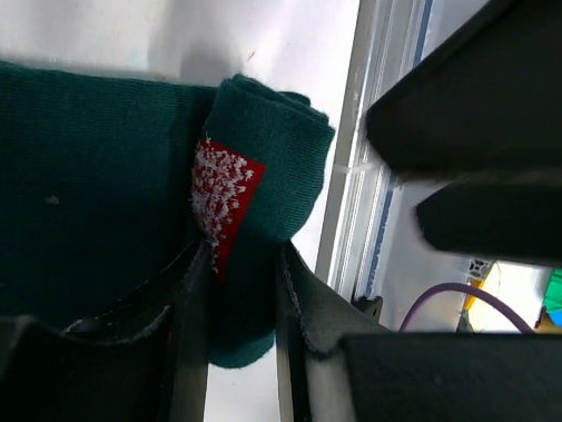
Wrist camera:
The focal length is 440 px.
Looking through the camera, the point at (96,227) is about one hundred sixteen millimetres away.
Looking through the camera, the point at (43,234) is about one hundred five millimetres away.
Looking through the camera, the point at (521,110) is about sixty-six millimetres away.
Looking through the camera, the point at (170,48) is about one hundred twenty-four millimetres away.
Looking through the camera, the point at (460,355) is about thirty-four millimetres away.
Looking through the camera, the point at (294,77) is about one hundred seventy-nine millimetres away.
Seen from the camera, the point at (416,150) lies at a depth of seventy-four millimetres.
